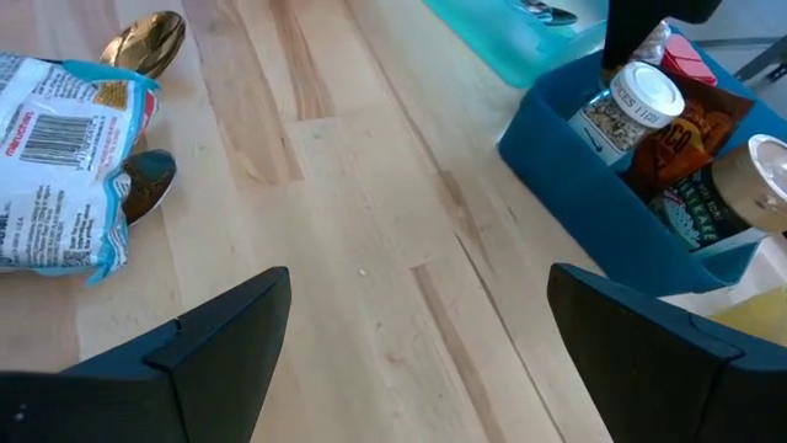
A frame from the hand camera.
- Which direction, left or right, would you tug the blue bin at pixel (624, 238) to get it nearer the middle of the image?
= left
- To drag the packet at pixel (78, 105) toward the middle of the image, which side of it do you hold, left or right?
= right
